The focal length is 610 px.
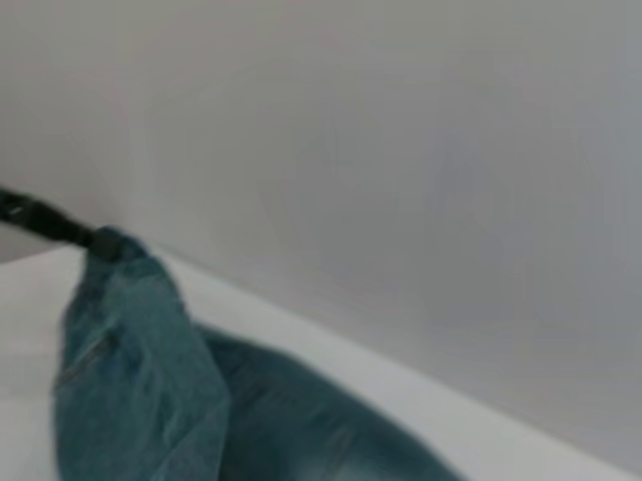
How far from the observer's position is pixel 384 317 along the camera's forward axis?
546 millimetres

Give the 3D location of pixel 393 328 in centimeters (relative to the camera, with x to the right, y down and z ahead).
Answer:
(5.9, 7.7, 54.3)

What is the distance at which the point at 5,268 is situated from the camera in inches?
30.53

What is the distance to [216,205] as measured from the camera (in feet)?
2.16

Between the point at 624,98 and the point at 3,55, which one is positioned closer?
the point at 624,98

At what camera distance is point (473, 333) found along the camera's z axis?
0.49 meters

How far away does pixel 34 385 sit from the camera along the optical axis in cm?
52.9

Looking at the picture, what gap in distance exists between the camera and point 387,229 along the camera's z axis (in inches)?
20.33

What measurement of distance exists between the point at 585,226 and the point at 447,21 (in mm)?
170

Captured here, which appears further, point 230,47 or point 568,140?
point 230,47

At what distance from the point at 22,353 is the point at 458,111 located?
1.490ft

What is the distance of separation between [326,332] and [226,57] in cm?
28.1

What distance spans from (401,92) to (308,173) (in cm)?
12.6

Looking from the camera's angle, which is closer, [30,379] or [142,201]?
[30,379]

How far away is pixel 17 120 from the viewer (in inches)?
35.17

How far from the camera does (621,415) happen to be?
431 mm

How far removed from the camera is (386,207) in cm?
51.0

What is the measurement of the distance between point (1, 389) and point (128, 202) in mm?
301

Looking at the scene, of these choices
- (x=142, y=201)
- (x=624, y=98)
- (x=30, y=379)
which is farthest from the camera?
(x=142, y=201)

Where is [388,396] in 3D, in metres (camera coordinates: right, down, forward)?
(0.051, 0.128, 0.508)

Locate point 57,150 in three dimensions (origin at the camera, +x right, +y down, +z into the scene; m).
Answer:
(-0.371, -0.126, 0.844)

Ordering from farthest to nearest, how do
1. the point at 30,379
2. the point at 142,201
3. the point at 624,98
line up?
the point at 142,201, the point at 30,379, the point at 624,98

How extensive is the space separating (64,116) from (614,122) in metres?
0.68
